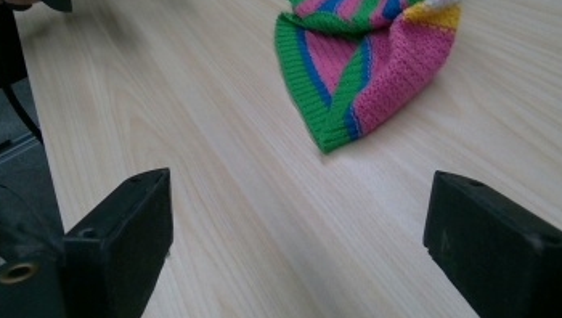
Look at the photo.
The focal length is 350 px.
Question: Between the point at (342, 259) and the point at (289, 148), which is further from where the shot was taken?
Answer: the point at (289, 148)

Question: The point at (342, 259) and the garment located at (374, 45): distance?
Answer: 13.8 cm

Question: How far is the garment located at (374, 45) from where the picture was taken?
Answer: 22.9 cm

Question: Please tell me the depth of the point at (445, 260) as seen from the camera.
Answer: 9.0 cm

